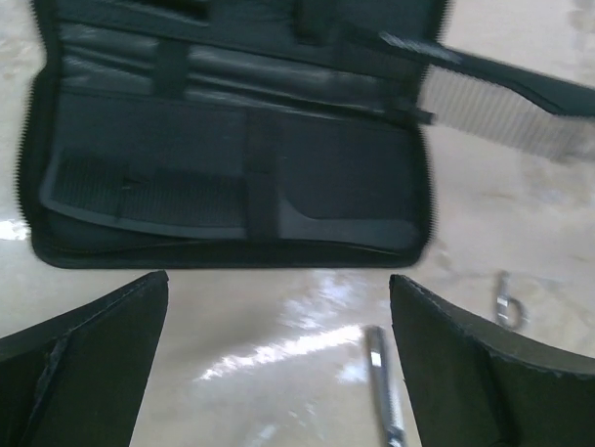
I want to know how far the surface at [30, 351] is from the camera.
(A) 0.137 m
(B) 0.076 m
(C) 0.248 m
B
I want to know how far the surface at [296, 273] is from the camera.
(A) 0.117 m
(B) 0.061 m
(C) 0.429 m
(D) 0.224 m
D
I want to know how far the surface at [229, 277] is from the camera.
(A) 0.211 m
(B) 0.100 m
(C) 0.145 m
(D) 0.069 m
A
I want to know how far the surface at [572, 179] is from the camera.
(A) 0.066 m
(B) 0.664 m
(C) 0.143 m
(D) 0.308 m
D
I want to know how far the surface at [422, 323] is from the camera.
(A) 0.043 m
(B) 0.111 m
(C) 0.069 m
B
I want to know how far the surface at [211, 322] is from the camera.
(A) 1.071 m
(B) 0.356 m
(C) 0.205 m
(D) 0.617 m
C
